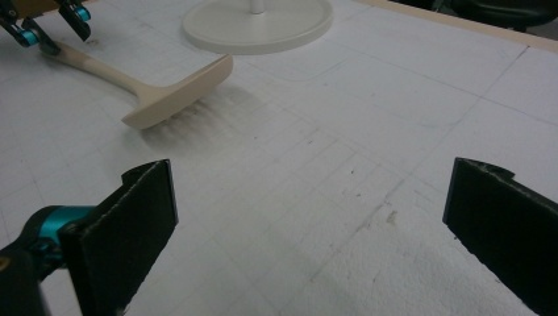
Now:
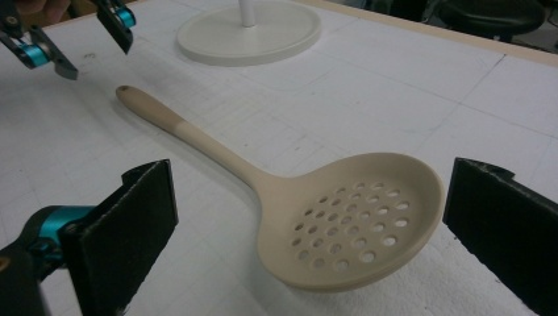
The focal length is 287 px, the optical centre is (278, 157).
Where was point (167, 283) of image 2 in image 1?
[174, 284]
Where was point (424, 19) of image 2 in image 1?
[434, 9]
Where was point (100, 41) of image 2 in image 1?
[103, 27]
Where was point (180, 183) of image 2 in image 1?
[187, 177]
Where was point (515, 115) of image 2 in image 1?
[541, 110]
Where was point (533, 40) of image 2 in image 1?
[547, 32]
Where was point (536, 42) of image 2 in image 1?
[549, 35]
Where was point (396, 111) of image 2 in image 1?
[414, 104]
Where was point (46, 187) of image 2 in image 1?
[48, 179]
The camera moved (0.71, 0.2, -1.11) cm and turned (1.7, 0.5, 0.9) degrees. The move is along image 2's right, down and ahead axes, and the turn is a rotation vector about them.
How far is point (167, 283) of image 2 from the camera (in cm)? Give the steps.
Same point in image 1: (174, 284)
Lens distortion: small
With the camera's turn undone = (174, 284) rotated by (-1.7, -0.5, -0.9) degrees = (172, 296)
Disparity in y = 296 - 283 = 13 px
Pixels from centre = 296 - 157 = 139 px
Depth = (focal length × move down - pixels from centre × move ahead) / disparity = (287 × 0.2 - 139 × (-1.11)) / 13 = (57.4 - (-154.29)) / 13 = 211.69 / 13 = 16.3 cm
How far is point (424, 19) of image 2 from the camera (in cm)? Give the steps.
Same point in image 1: (434, 9)
Lens distortion: small
With the camera's turn undone = (434, 9) rotated by (-1.7, -0.5, -0.9) degrees = (426, 18)
Disparity in x = 426 - 424 = 2 px, too small to triangulate
Depth by eye ≈ 156.4 cm
